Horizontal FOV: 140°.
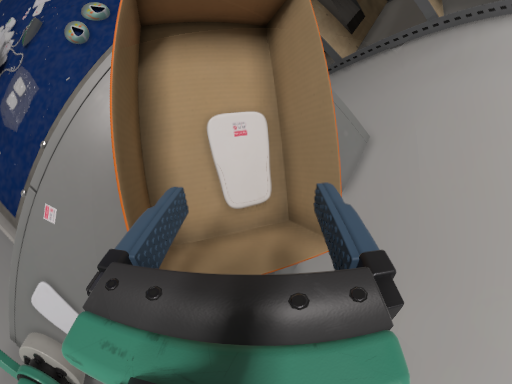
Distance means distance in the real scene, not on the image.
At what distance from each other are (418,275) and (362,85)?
53.6 cm

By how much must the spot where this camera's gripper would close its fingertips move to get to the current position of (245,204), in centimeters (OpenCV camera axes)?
(-1.0, 1.3, 14.9)

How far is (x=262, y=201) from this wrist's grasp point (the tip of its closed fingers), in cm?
15.9

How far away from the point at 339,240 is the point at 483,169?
257 millimetres

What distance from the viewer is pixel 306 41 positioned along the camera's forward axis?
18.3 cm

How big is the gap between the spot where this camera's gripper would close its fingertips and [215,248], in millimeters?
135

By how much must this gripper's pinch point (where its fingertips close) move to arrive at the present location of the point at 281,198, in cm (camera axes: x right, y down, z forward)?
(4.0, 0.6, 17.6)

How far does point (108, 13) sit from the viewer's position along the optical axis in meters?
0.66

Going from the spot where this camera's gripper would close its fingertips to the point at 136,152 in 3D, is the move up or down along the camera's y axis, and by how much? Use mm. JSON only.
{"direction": "up", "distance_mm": 45}

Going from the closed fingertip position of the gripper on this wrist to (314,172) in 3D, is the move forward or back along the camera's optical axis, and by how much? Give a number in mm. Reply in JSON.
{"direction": "forward", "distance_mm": 106}

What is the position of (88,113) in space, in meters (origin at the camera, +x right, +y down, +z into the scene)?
(-0.212, -0.099, 0.191)

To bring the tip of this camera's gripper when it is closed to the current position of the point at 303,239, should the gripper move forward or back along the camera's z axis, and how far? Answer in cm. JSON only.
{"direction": "forward", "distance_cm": 11.0}

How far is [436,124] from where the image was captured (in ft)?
0.77

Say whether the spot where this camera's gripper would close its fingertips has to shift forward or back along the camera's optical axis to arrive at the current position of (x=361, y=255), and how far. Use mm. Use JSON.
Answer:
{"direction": "back", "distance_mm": 60}

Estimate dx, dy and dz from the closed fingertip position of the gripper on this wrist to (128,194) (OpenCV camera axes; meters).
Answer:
(-0.095, -0.002, 0.021)

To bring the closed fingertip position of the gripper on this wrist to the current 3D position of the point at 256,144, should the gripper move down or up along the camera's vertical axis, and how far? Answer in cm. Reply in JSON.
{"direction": "up", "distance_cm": 6.5}

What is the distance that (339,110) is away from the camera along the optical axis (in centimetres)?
32.2

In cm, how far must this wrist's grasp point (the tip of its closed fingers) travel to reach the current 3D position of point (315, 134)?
13.1

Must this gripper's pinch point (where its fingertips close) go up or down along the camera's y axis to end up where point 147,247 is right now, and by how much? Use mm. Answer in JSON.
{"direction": "down", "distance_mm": 19}

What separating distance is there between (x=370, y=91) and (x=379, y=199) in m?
0.34
